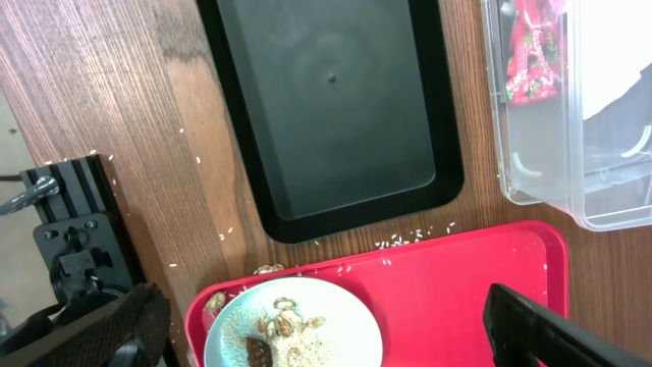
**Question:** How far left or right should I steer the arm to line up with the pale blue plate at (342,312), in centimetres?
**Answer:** Probably 1.6 centimetres to the right.

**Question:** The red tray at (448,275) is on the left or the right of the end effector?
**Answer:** Confirmed: right.

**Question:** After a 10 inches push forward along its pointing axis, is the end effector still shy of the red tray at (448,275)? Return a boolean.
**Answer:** false

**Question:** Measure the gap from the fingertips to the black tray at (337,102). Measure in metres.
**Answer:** That's about 0.247 metres.

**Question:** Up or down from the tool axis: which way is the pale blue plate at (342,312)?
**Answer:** For pointing at the pale blue plate at (342,312), the required vertical shift in gripper coordinates is down.

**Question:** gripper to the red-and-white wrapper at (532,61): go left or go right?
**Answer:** The answer is right.

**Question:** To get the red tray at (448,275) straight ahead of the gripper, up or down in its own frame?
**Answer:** In the gripper's own frame, the vertical direction toward the red tray at (448,275) is down.

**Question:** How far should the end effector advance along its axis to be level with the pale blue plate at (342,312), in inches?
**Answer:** 7.3 inches.

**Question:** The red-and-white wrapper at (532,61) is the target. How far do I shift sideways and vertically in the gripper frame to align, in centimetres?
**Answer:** It's 17.9 centimetres to the right and 4.2 centimetres up.

